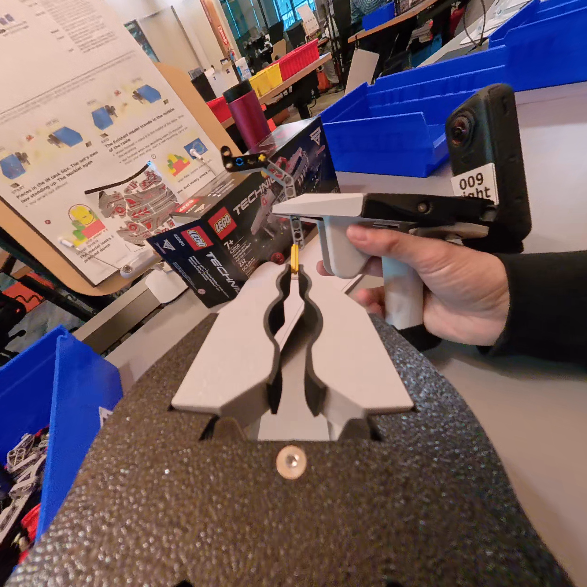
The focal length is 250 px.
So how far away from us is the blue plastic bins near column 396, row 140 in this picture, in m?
The depth is 0.397 meters.
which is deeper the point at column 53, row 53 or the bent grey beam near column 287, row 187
That's the point at column 53, row 53.
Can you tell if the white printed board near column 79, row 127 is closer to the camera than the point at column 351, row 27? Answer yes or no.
Yes
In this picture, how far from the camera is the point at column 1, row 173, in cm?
The depth is 32.3 centimeters.
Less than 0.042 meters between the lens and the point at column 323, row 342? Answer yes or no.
No
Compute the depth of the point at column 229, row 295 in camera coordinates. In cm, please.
The point at column 229, row 295 sits about 38.5 centimeters away.
